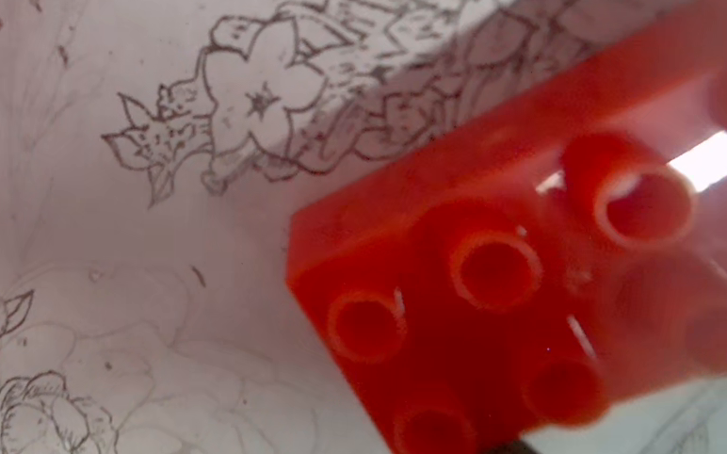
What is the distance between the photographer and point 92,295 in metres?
0.11

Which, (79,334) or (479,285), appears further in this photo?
(79,334)

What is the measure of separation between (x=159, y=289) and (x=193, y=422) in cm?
2.6

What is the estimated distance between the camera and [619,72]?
90 millimetres

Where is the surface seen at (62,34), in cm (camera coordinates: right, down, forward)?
(-4.7, -2.8, 9.2)

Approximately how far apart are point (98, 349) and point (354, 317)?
0.06m

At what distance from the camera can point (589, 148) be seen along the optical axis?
3.22 inches

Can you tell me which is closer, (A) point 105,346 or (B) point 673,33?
(B) point 673,33

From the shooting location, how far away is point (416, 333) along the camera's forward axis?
0.294 feet

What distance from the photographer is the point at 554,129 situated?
0.09 m

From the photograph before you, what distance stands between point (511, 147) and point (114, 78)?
58 millimetres

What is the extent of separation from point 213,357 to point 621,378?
0.06m

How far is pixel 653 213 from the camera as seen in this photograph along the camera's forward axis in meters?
0.08

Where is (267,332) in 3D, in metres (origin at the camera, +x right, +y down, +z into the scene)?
(-0.017, 0.017, 0.115)

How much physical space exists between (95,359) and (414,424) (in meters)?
0.06

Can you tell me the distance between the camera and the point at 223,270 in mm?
110

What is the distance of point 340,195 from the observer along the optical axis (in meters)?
0.10

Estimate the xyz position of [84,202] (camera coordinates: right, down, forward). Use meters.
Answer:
(-0.048, -0.003, 0.104)

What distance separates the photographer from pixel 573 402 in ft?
0.30
